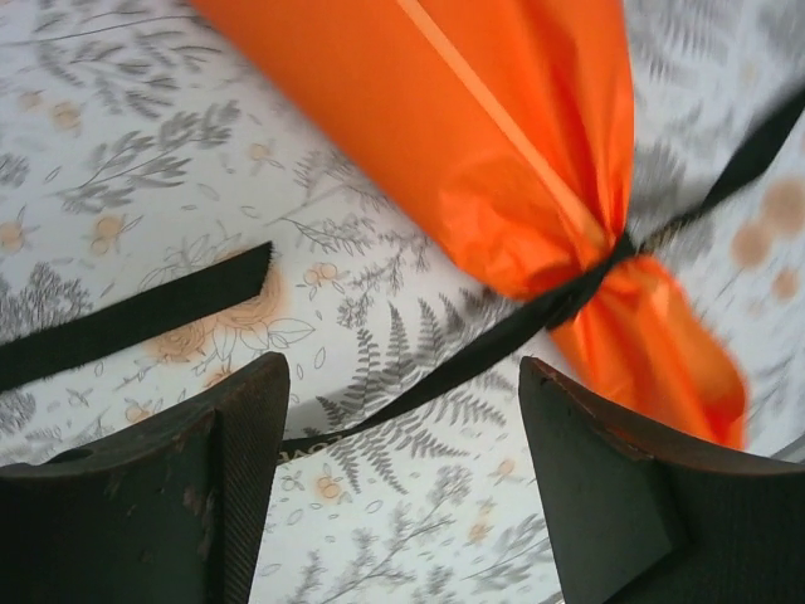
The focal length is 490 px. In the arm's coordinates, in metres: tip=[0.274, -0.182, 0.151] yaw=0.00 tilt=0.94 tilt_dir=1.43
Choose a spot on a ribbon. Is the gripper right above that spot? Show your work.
Ribbon: at (437, 381)
Going straight down, the gripper lands at: (359, 350)
Offset right in the picture ~ 0.046 m
Offset up in the picture ~ -0.018 m
Picture right, in the arm's axes = (cos(yaw), sin(yaw)) = (cos(0.00), sin(0.00)) = (1.000, 0.000)
Picture up, in the arm's axes = (-sin(yaw), cos(yaw)) = (0.000, 1.000)
Move = offset right * picture right + offset up * picture up = 0.046 * (1.000, 0.000) + (-0.018) * (0.000, 1.000) = (0.046, -0.018) m
Goal = tip + move = (0.274, -0.182) + (0.046, -0.018) = (0.320, -0.200) m
Distance to move = sqrt(0.046**2 + (-0.018)**2) = 0.049 m
Lined up (within 0.02 m)? 0.049 >= 0.02, so no
